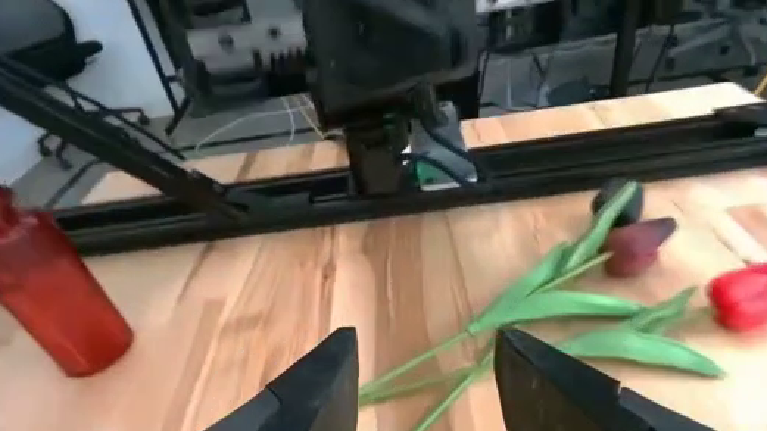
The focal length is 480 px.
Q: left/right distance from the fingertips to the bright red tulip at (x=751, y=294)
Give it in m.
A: 0.198 meters to the right, more or less.
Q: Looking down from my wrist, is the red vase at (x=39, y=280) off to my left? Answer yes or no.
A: Yes.
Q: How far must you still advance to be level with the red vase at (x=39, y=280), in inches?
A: The red vase at (x=39, y=280): 6.8 inches.
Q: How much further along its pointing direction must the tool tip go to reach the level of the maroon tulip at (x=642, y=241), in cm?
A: About 20.8 centimeters, forward only.
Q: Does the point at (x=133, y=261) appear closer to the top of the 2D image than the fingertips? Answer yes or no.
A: Yes.
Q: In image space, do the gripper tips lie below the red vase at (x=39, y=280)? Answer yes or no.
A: Yes.
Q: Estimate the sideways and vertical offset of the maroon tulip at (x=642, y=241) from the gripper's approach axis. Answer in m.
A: Go 0.156 meters to the right and 0.041 meters down.
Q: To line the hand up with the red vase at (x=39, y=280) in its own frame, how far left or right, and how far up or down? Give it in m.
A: The alignment correction needed for the red vase at (x=39, y=280) in the gripper's own frame is 0.229 meters to the left and 0.055 meters down.
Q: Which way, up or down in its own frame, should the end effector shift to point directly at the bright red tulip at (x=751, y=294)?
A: The gripper should go down.
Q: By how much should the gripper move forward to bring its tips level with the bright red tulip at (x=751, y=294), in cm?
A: 15.7 centimeters forward.
